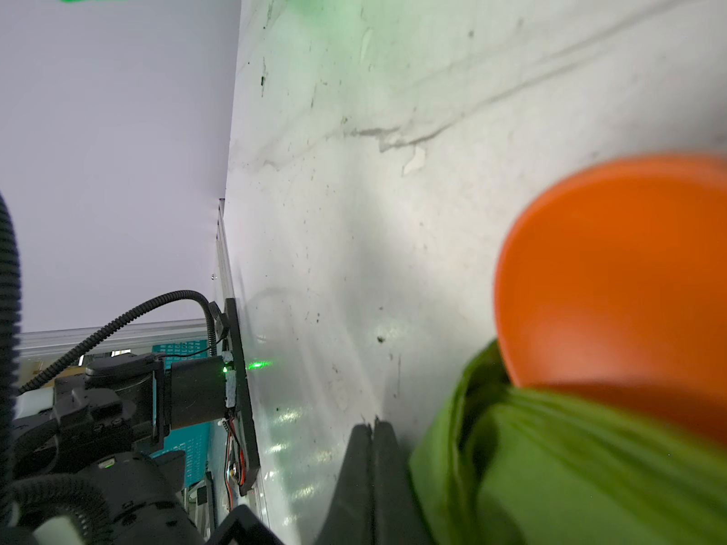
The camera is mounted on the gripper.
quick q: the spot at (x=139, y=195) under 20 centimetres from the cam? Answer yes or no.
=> No
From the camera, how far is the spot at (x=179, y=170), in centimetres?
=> 49.0 centimetres
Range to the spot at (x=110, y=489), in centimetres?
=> 17.0 centimetres
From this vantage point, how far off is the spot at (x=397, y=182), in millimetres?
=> 93 millimetres
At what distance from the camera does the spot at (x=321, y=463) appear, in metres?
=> 0.151 metres
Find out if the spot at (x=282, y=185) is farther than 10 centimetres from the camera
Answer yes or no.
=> Yes
